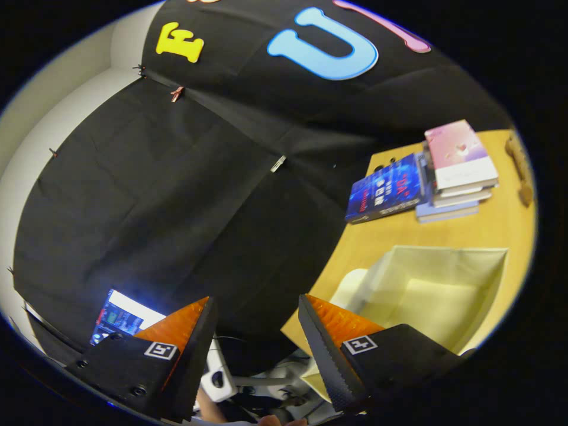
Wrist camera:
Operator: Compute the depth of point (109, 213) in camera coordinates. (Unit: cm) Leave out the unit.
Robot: 64.6
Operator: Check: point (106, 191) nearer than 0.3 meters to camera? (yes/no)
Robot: No.
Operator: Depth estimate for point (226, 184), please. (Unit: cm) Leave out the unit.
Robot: 83.6
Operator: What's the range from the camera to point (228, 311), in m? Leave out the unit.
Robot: 0.786
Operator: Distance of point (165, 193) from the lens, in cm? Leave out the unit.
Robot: 73.9
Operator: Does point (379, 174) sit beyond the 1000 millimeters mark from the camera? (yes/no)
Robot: No.
